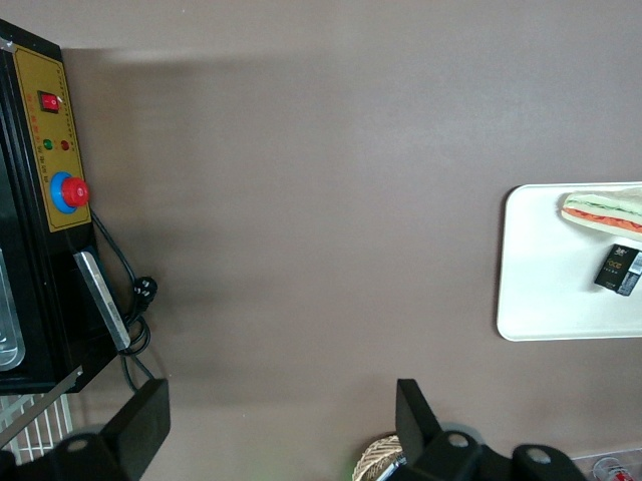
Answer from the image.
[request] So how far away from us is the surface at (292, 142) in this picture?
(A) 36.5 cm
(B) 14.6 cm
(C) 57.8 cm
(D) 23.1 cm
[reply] (C)
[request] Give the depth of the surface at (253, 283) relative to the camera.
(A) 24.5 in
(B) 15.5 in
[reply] (A)
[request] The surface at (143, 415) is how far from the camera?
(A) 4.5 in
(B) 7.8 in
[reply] (A)
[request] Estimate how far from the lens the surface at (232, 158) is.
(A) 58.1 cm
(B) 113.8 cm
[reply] (A)
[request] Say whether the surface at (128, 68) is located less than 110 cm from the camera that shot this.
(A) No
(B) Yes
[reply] (B)
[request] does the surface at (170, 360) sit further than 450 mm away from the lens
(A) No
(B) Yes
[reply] (B)
